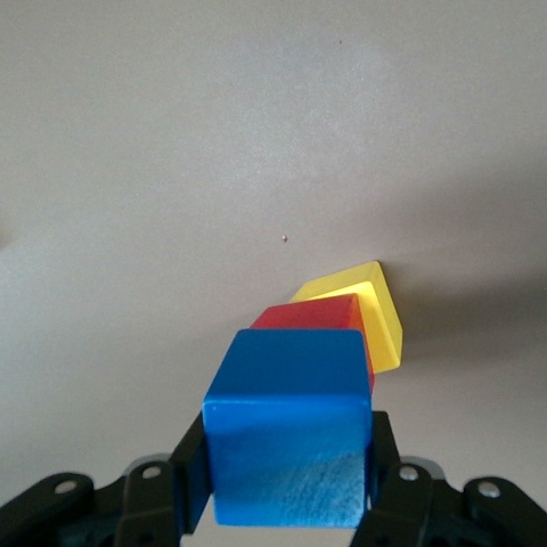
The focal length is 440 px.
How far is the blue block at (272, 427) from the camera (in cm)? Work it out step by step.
Physical span ≈ 5.1 cm
Opposite edges: (203, 427), (370, 429)
Span in pixels = √((370 - 203)² + (429 - 427)²) = 167 px
Depth = focal length × physical span / span in pixels = 440 × 5.1 / 167 = 13.4 cm
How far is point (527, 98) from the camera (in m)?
0.230
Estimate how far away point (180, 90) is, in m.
0.261
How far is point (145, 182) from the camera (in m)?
0.280
